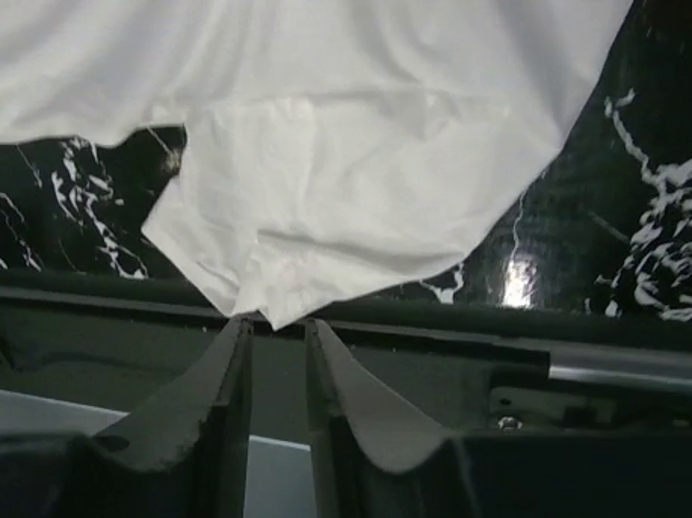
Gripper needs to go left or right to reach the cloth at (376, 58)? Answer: Right.
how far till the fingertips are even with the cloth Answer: 0.149m.
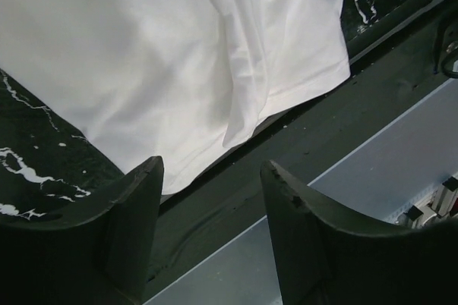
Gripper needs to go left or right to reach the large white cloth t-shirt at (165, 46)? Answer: Left.
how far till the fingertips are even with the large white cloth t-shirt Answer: 0.074m.
